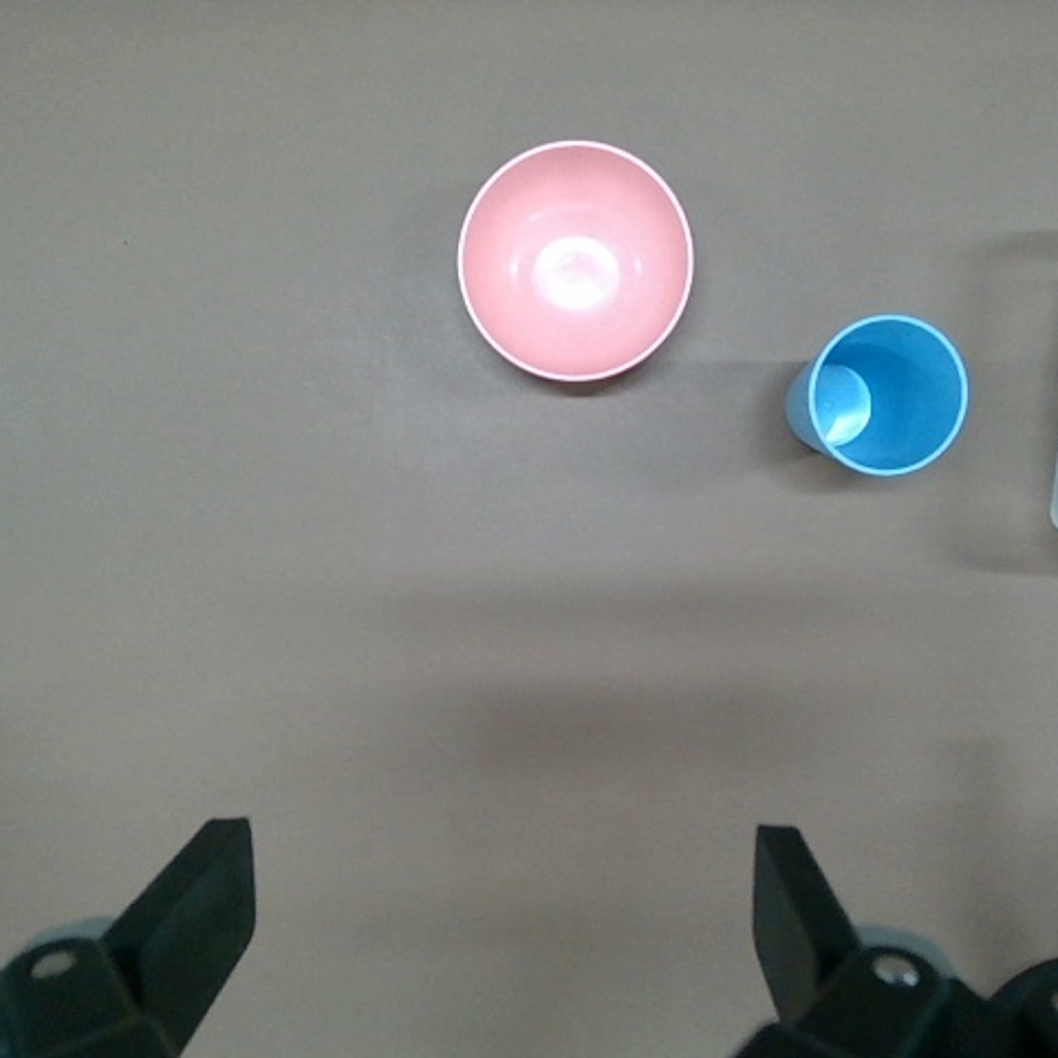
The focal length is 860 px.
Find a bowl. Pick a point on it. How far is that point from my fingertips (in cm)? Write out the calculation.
Where the fingertips would meet: pixel (511, 843), depth: about 16.4 cm
Bowl: pixel (574, 241), depth: about 52.8 cm
Ahead = object depth - fingertip depth = 52.8 - 16.4 = 36.4 cm
Right of the fingertips: about 1.5 cm
Down from the fingertips: about -24.0 cm
Total distance = sqrt(ahead^2 + right^2 + down^2) = sqrt(36.4^2 + 1.5^2 + (-24.0)^2) = 43.6 cm
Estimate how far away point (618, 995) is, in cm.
59.0
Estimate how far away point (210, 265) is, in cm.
54.3
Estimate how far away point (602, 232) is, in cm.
52.4
